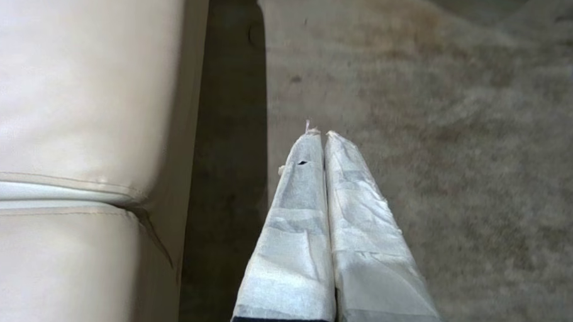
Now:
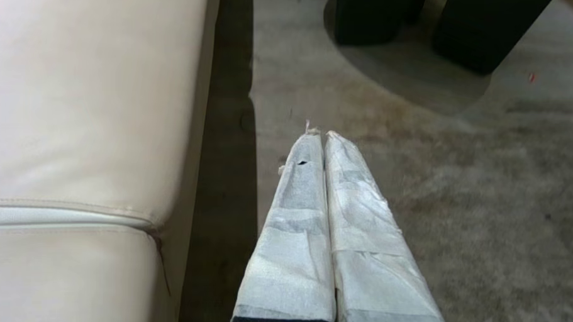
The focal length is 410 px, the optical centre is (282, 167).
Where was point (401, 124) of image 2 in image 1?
[431, 36]
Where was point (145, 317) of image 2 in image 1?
[126, 318]
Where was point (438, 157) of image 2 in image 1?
[471, 77]
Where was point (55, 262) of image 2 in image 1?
[14, 256]
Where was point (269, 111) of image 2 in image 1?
[281, 22]
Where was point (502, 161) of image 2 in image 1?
[544, 81]
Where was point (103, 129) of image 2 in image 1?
[68, 75]
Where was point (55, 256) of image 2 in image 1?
[14, 248]
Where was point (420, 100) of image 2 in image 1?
[455, 6]
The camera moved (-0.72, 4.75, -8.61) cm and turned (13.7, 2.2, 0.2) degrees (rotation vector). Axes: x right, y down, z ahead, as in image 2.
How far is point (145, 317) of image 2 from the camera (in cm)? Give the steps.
Same point in image 1: (126, 318)
Lens distortion: small
Corrected for the turn = (126, 318) rotated by (-13.7, -2.2, -0.2) degrees = (86, 447)
Shift in y = 447 - 317 = 130 px
Pixels from centre = 447 - 167 = 280 px
Depth = (focal length * move down - pixels from centre * move ahead) / shift = (410 * 4.75 - 280 * (-8.61)) / 130 = (1947.5 - (-2410.8)) / 130 = 4358.3 / 130 = 33.5 cm
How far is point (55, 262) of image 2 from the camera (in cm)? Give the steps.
Same point in image 1: (14, 256)
Lens distortion: small
Corrected for the turn = (14, 256) rotated by (-13.7, -2.2, -0.2) degrees = (-34, 372)
Shift in y = 372 - 262 = 110 px
Pixels from centre = 372 - 167 = 205 px
Depth = (focal length * move down - pixels from centre * move ahead) / shift = (410 * 4.75 - 205 * (-8.61)) / 110 = (1947.5 - (-1765.05)) / 110 = 3712.55 / 110 = 33.8 cm
